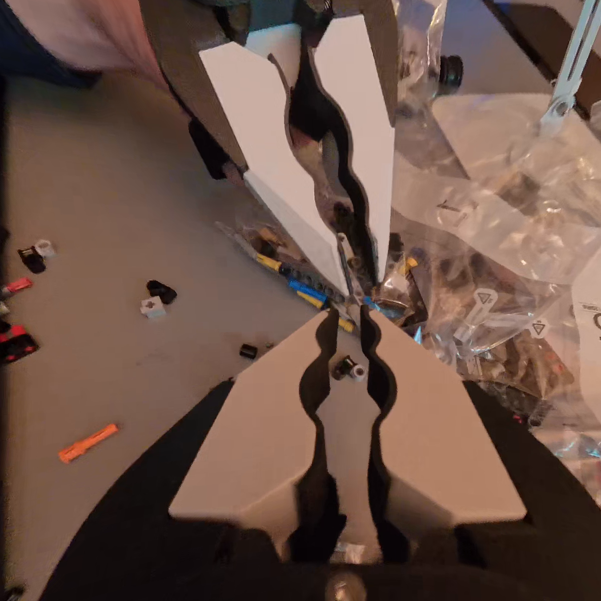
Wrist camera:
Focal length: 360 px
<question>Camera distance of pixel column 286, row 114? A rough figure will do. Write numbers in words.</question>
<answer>Fifteen centimetres.</answer>
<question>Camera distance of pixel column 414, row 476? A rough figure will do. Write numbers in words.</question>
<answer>Six centimetres.</answer>
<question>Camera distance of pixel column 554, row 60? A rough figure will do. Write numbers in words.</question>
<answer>Forty-two centimetres.</answer>
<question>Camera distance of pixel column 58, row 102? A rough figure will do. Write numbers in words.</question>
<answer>Thirty-one centimetres.</answer>
